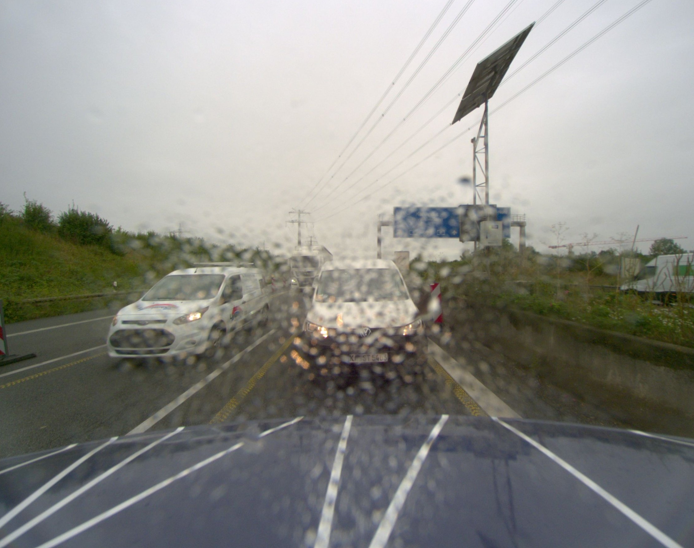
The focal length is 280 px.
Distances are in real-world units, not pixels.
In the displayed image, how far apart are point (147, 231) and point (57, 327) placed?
31.7 meters

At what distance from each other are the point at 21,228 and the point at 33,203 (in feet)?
8.60

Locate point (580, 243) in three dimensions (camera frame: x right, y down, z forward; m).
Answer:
(4.07, -0.53, 4.83)

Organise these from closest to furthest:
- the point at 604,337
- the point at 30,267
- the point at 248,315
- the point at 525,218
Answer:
the point at 604,337 → the point at 248,315 → the point at 30,267 → the point at 525,218

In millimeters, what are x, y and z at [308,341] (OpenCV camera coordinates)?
(-512, 919, 3865)

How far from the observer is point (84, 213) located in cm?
2507

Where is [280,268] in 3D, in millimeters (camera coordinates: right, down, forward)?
(-16280, -1261, 70341)

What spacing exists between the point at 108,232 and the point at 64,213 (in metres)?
3.22

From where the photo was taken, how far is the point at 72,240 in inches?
915

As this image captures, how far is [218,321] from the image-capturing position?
552cm

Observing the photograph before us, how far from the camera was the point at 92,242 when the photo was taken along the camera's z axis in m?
24.9

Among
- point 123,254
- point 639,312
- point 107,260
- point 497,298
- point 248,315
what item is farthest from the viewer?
point 123,254

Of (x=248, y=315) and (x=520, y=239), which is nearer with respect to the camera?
(x=248, y=315)

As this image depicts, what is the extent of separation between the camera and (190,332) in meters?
4.90

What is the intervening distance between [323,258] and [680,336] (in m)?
20.7

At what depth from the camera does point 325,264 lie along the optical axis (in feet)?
85.0

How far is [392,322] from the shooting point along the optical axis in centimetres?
385

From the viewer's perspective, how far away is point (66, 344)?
7.44 metres

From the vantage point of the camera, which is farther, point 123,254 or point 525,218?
point 525,218

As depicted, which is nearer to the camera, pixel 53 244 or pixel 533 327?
pixel 533 327

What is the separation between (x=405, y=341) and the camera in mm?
3712

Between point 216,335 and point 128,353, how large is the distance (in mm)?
1325

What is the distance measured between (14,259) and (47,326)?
1119 centimetres
